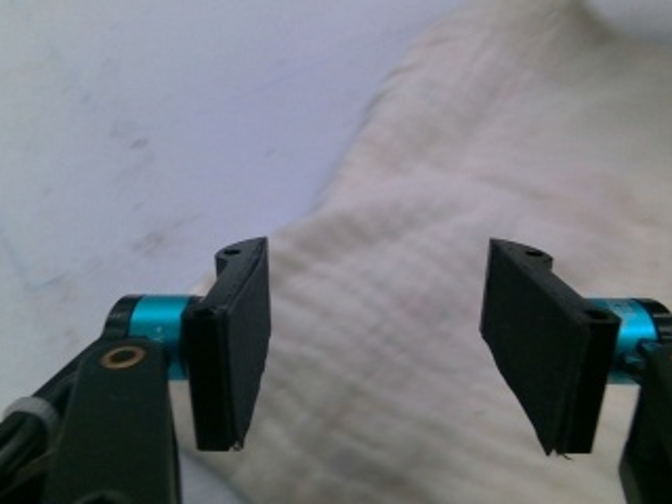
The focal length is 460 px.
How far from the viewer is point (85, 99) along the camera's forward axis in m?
0.220

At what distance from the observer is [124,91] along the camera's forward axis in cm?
22.5

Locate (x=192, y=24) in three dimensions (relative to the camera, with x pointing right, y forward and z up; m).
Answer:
(-0.084, 0.264, 0.133)

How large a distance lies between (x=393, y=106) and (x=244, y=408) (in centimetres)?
18.6

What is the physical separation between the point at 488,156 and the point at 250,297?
0.528ft

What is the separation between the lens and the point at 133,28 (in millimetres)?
259

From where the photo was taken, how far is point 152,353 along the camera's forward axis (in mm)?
65

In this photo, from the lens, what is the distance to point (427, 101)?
0.229 m

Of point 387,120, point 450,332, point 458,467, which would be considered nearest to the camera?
point 458,467

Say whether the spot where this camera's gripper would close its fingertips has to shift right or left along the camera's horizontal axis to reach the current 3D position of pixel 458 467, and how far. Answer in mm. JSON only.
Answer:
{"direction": "right", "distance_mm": 26}

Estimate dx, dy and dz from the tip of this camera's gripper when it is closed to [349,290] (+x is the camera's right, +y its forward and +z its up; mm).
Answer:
(-4, 49, -6)

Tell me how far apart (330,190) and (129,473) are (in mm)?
155

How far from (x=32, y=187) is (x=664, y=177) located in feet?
0.897

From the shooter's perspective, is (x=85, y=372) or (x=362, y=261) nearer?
(x=85, y=372)

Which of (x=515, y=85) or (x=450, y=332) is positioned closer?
(x=450, y=332)

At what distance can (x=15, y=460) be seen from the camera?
5.3 cm

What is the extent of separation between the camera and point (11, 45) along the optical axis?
24.5cm

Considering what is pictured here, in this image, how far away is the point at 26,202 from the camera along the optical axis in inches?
7.12

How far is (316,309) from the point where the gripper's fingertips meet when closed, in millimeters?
49

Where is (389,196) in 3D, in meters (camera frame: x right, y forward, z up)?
(0.022, 0.190, 0.023)

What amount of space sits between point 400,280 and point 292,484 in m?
0.076

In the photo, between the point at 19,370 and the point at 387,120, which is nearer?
the point at 19,370

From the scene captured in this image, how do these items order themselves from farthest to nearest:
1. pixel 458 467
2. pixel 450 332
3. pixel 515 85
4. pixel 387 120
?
pixel 515 85
pixel 387 120
pixel 450 332
pixel 458 467

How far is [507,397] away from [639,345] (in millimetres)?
77

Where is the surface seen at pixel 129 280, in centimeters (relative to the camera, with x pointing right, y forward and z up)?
(-7.4, 16.2, -1.0)

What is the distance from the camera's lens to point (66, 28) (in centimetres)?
25.7

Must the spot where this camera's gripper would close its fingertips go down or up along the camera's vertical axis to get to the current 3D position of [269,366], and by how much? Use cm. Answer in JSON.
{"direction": "down", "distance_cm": 2.9}
